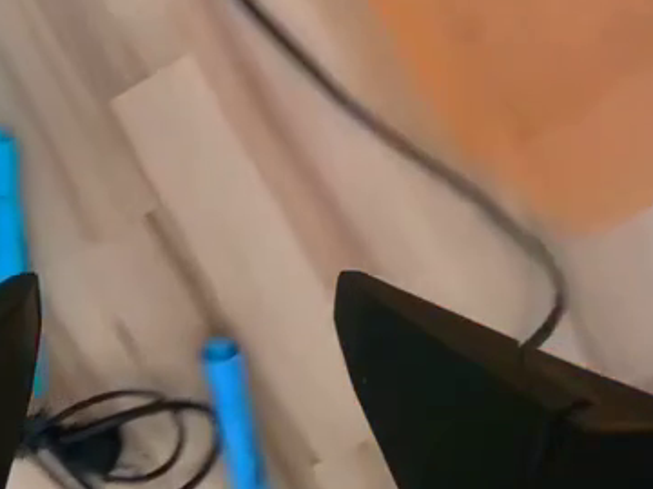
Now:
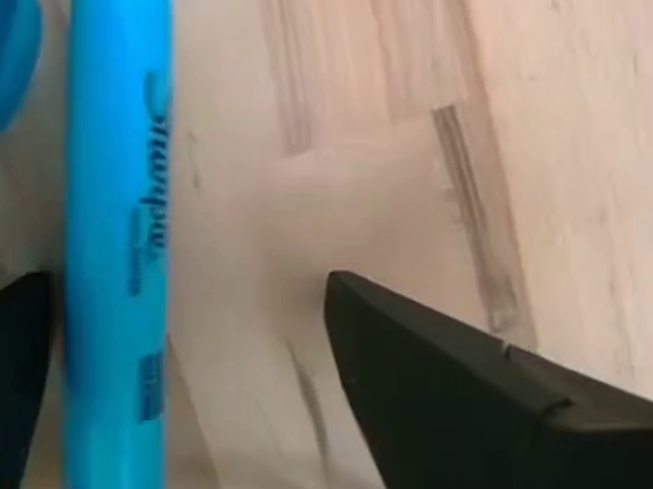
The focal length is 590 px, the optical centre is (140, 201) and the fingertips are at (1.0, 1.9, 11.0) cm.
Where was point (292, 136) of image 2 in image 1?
[89, 234]
